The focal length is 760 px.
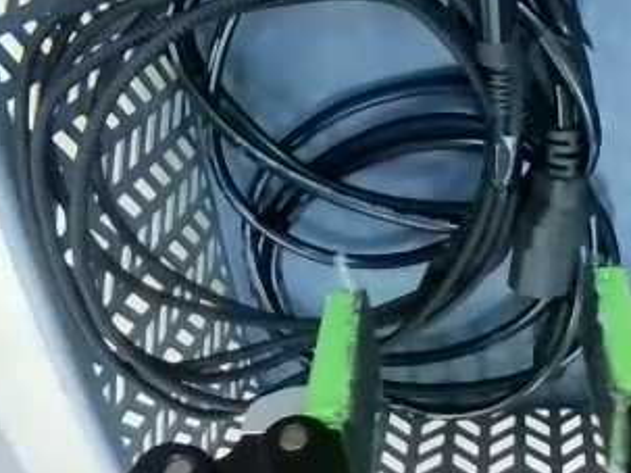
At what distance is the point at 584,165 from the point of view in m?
0.229

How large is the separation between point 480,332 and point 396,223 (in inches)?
3.02

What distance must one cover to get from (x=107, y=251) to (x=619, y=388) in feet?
0.593

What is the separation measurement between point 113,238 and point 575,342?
18.8cm

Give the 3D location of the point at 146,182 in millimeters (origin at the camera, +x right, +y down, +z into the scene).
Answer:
(-63, -20, 279)

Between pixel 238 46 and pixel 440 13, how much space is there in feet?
0.319

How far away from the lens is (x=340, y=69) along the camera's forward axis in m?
0.291

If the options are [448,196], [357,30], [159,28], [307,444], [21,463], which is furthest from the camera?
[21,463]

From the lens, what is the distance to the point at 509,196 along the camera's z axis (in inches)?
9.73

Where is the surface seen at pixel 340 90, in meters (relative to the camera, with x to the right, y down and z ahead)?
(0.010, -0.058, 0.295)

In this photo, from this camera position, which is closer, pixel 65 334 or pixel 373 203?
pixel 65 334

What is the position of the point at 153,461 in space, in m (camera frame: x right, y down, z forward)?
(-0.024, 0.034, 0.108)

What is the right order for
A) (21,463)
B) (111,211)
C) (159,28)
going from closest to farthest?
(159,28), (111,211), (21,463)

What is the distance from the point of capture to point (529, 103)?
220 millimetres

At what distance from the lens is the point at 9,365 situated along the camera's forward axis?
195.4 cm

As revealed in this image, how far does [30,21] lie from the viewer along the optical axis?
0.206 m

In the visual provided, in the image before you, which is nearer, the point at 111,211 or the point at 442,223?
the point at 111,211

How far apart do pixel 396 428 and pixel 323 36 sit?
18.9 cm

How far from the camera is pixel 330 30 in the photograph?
283 millimetres

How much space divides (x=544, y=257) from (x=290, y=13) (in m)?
0.133

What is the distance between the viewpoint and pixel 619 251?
304mm

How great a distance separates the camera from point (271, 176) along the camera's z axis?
1.034ft

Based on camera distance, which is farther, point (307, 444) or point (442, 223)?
point (442, 223)
